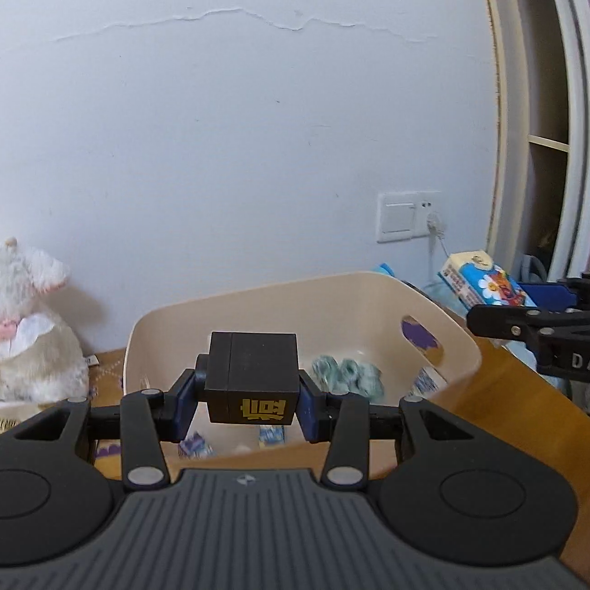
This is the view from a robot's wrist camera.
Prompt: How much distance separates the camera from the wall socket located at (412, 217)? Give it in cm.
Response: Roughly 56.6 cm

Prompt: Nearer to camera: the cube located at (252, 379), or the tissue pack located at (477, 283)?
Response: The cube

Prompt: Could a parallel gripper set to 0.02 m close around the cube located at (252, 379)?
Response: Nope

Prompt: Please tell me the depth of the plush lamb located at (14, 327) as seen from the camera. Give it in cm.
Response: Roughly 30.8 cm

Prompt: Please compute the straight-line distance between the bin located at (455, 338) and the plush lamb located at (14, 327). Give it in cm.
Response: Roughly 45.5 cm

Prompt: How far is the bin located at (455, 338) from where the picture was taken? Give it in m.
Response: Roughly 0.278 m

